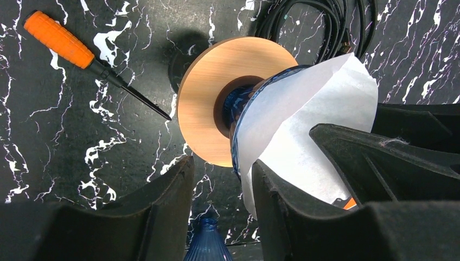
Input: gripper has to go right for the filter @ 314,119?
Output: yes
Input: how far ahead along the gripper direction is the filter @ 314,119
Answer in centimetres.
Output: 2.4 cm
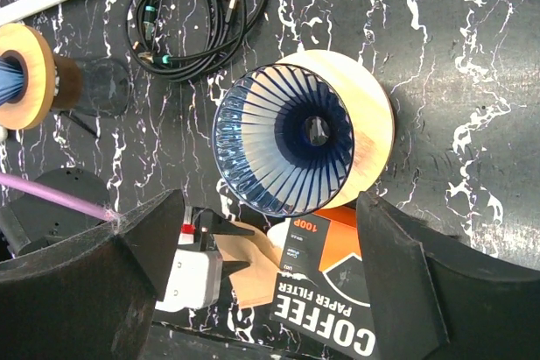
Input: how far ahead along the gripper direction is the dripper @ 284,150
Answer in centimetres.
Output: 11.1 cm
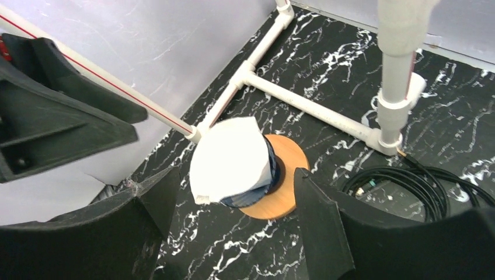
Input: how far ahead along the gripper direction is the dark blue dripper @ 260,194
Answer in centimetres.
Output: 5.7 cm
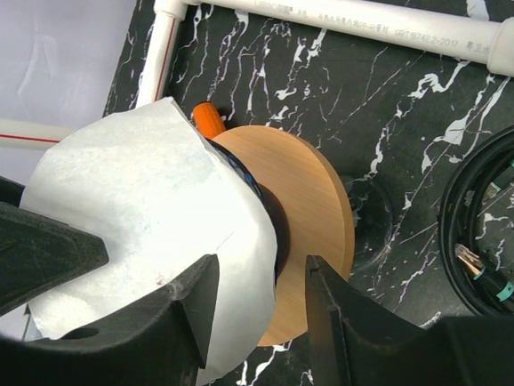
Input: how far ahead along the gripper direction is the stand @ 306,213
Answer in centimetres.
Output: 4.0 cm
